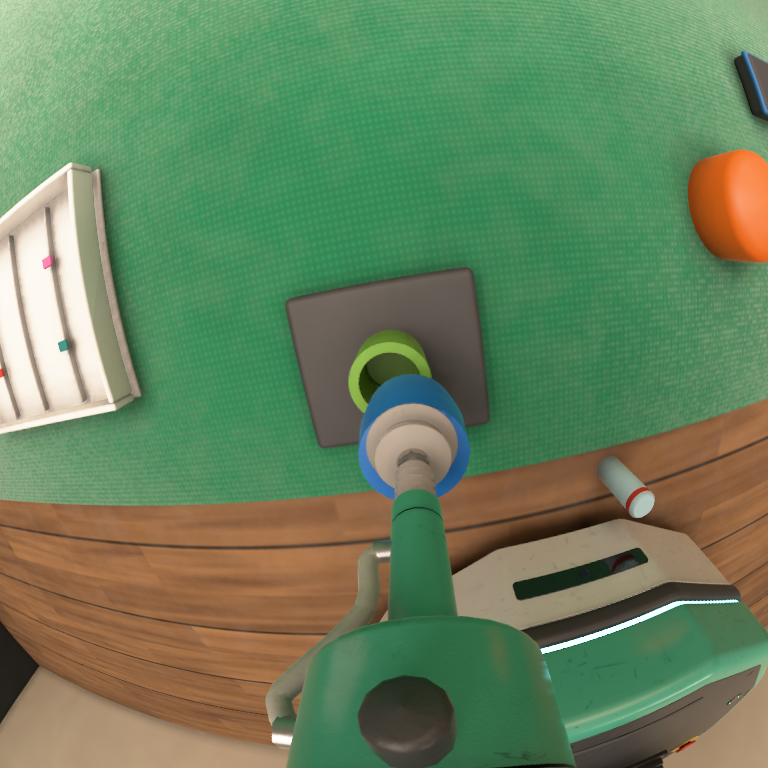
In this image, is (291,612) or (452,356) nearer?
(452,356)

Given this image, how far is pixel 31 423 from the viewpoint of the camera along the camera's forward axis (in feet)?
1.022

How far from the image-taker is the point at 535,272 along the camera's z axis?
301 millimetres

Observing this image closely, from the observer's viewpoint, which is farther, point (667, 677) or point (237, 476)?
point (237, 476)

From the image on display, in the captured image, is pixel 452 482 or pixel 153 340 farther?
pixel 153 340

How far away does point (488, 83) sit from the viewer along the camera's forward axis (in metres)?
0.250

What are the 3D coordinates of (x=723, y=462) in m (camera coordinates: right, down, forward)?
(0.471, 0.109, 0.358)

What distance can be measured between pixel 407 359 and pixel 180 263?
23.3cm

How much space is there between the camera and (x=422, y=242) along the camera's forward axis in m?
0.298

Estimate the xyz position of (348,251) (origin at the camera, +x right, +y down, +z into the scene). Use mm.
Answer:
(-30, -112, 302)

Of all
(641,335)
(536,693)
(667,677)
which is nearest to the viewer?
(536,693)

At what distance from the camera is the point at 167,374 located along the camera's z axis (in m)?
0.339

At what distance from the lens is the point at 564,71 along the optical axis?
0.239 m

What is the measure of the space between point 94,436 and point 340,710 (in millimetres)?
482

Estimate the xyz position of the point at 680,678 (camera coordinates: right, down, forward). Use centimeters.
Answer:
(21.8, 21.6, 14.9)

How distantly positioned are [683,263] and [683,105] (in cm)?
19.0

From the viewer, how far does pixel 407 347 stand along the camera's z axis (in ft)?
0.822

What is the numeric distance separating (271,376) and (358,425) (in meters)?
0.093

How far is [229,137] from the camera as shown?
0.271 meters

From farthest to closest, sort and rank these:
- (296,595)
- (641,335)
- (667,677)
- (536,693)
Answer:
(296,595), (641,335), (667,677), (536,693)

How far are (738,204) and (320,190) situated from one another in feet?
1.284

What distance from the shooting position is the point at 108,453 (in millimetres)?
372

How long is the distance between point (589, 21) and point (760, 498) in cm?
73.1
